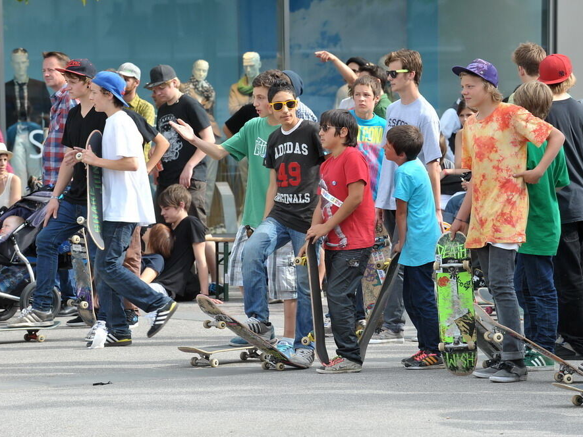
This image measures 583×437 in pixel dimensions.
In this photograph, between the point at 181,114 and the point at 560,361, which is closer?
the point at 560,361

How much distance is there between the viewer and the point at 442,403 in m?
10.2

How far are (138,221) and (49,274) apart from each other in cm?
137

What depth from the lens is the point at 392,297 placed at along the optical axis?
1516cm

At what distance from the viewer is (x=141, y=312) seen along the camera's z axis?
19.6 m

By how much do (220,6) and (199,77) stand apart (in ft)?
3.35

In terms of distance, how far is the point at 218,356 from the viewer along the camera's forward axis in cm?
1359

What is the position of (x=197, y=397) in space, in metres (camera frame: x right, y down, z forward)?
(-0.49, 0.94, 10.71)

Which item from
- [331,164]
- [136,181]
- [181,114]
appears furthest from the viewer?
[181,114]

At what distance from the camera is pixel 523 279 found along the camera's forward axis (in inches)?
492

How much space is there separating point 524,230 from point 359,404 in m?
1.74

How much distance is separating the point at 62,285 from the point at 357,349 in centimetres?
649

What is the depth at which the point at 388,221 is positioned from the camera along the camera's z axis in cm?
1489

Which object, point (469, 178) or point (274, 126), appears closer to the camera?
point (274, 126)

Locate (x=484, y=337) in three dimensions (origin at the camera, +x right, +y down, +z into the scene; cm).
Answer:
(111, 69, 1173)

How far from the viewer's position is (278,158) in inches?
519

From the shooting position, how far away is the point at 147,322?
18.0 meters

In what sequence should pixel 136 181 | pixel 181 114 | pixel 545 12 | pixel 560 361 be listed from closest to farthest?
pixel 560 361
pixel 136 181
pixel 181 114
pixel 545 12

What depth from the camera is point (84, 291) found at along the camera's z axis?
15.5 metres

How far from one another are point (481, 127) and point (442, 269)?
0.84m

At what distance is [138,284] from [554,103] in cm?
352

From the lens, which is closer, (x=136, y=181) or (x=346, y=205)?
(x=346, y=205)

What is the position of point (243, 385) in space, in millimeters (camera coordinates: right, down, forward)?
(-268, 933, 11390)
